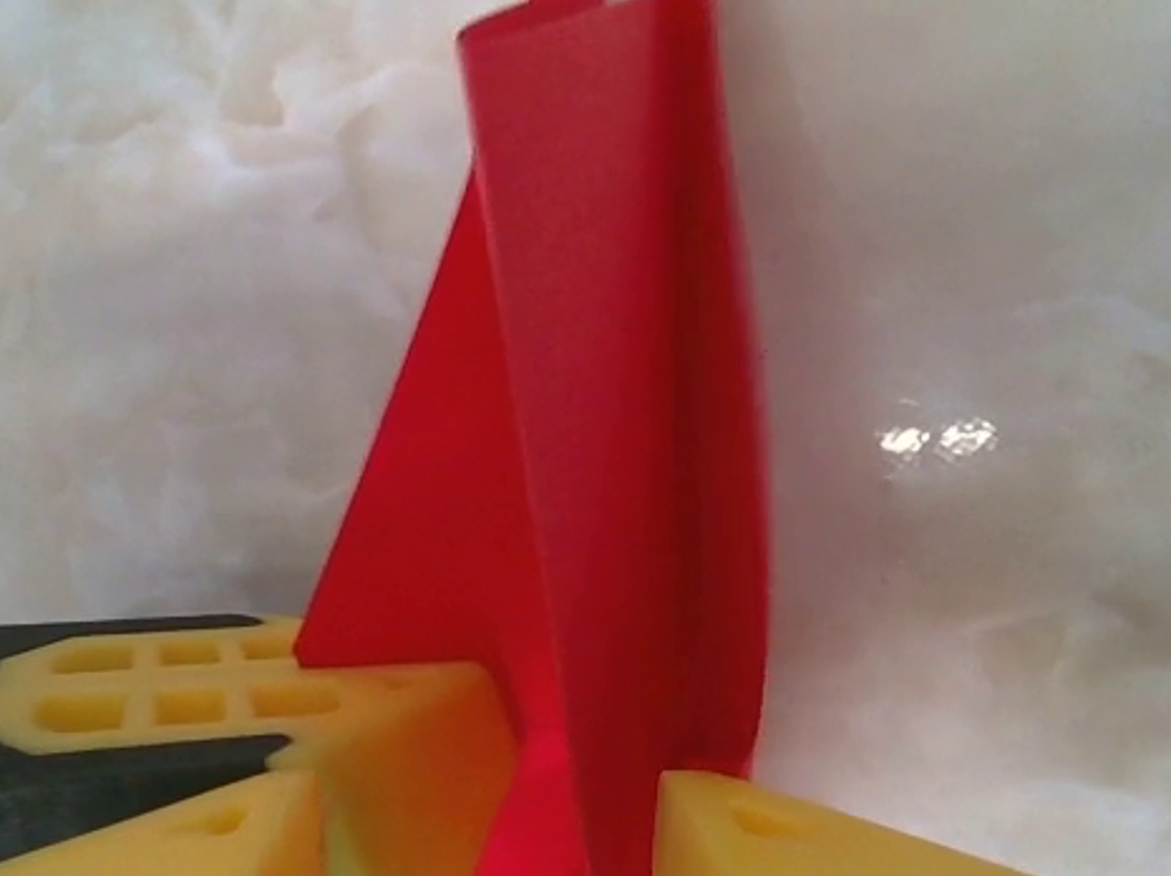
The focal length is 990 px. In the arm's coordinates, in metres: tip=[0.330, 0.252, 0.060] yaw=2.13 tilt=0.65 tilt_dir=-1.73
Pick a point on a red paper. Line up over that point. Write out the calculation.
Red paper: at (472, 565)
Where the gripper would land: (668, 687)
Error right in the image ≈ -0.016 m
Error up in the image ≈ 0.020 m
Image right, in the arm's axes = (cos(yaw), sin(yaw)) = (cos(2.13), sin(2.13)) = (-0.531, 0.848)
Image up, in the arm's axes = (-sin(yaw), cos(yaw)) = (-0.848, -0.531)
Move = error right * image right + error up * image up = -0.016 * (-0.531, 0.848) + 0.020 * (-0.848, -0.531) = (-0.008, -0.024) m
Target = tip + move = (0.330, 0.252) + (-0.008, -0.024) = (0.322, 0.228) m
Length of the move = sqrt((-0.008)^2 + (-0.024)^2) = 0.025 m
Lined up before the move (within 0.02 m)? 0.025 >= 0.02, so no
